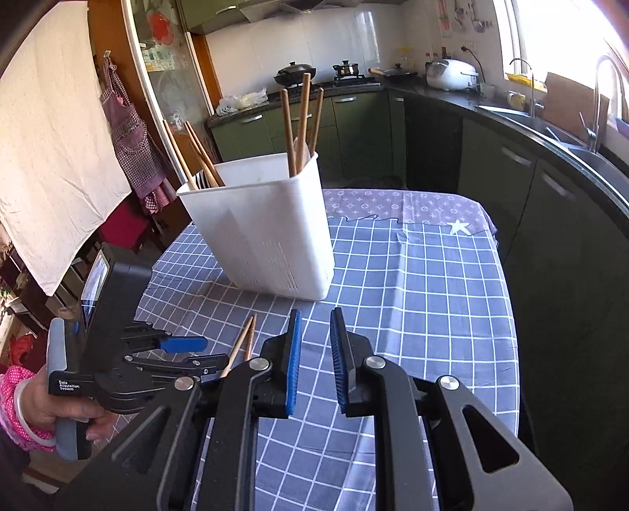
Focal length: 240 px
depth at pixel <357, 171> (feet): 5.9
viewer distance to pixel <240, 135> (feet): 5.0
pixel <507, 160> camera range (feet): 1.7
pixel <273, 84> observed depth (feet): 5.5
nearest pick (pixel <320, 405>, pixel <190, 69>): pixel <320, 405>
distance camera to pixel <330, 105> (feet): 4.6
